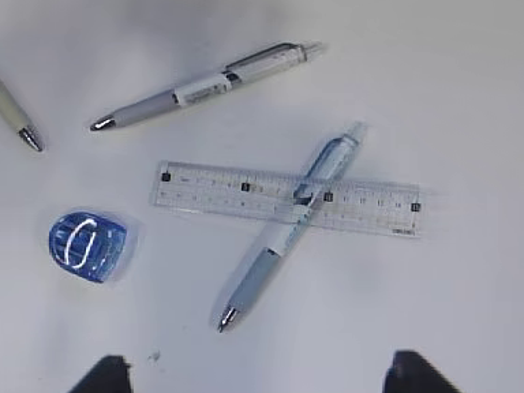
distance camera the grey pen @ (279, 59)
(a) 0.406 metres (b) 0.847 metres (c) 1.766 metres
a
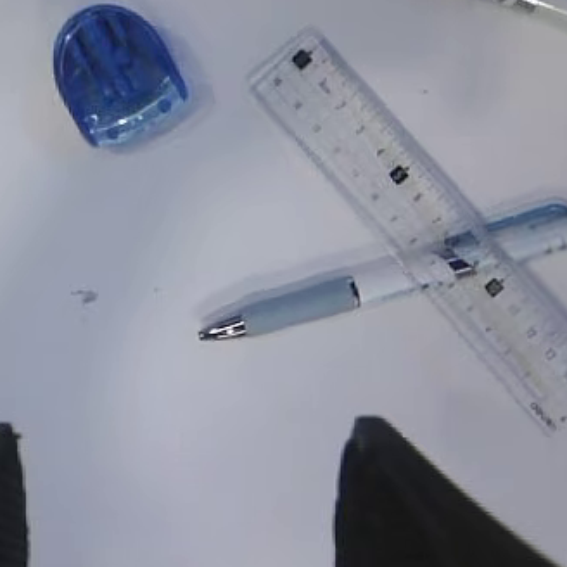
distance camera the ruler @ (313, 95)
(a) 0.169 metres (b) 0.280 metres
b
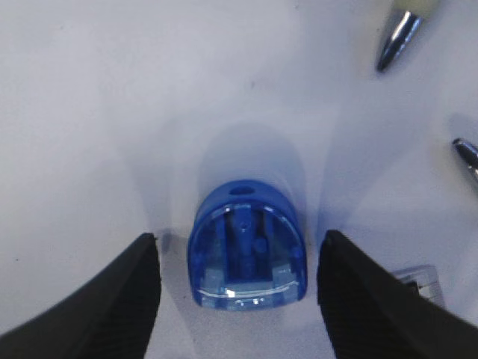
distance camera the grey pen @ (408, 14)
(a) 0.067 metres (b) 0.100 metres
b
